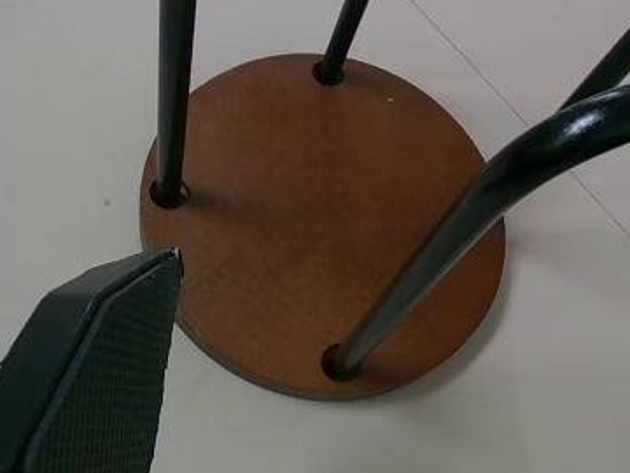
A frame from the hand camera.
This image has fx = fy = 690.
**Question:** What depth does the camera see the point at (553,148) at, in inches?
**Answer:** 3 in

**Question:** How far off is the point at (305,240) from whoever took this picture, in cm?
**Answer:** 19 cm

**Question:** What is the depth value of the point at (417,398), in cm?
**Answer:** 18 cm

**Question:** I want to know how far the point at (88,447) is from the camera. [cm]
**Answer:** 7 cm

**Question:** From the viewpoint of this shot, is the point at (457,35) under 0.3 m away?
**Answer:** yes

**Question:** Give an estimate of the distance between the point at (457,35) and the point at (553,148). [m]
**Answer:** 0.16 m

